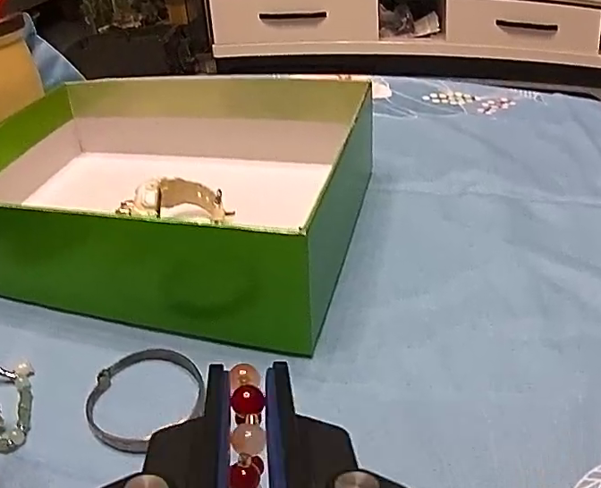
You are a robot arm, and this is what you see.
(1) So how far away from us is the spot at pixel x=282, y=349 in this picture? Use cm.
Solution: Around 27.1 centimeters.
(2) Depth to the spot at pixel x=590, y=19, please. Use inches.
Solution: The depth is 65.6 inches.
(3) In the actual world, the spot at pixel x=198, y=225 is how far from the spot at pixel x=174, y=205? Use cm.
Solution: Best guess: 14.4 centimeters.
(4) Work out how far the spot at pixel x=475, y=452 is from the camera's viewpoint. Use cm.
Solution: Estimated at 21.9 centimeters.
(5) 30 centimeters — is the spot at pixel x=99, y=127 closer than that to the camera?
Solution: No.
